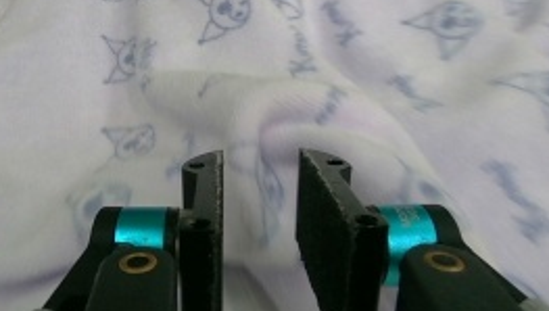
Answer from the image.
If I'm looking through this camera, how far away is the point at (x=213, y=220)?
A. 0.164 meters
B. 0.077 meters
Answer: B.
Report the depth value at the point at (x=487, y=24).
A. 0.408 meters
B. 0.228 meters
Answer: B.
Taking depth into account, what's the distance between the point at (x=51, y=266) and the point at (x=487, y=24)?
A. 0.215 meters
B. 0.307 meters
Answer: A.
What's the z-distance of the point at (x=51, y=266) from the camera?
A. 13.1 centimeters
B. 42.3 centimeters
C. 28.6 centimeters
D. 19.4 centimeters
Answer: A.
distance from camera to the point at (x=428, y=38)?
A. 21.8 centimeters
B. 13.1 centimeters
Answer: A.
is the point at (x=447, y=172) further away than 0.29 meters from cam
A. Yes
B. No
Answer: B.
